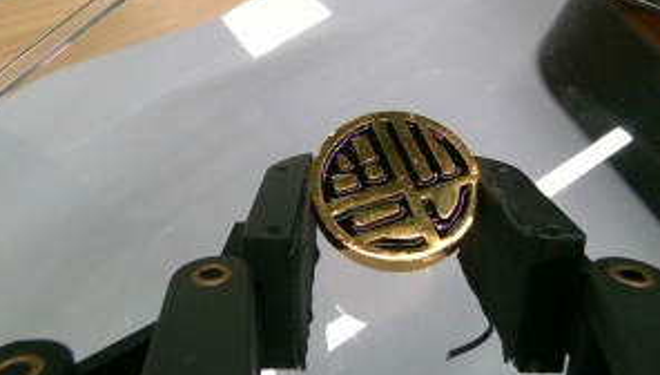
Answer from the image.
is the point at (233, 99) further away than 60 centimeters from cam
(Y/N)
N.
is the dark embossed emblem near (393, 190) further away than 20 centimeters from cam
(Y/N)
N.
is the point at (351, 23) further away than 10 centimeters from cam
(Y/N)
Y.
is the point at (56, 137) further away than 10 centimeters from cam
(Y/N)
Y.
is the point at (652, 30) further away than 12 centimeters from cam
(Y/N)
Y.
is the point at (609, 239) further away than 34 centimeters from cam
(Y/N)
N.
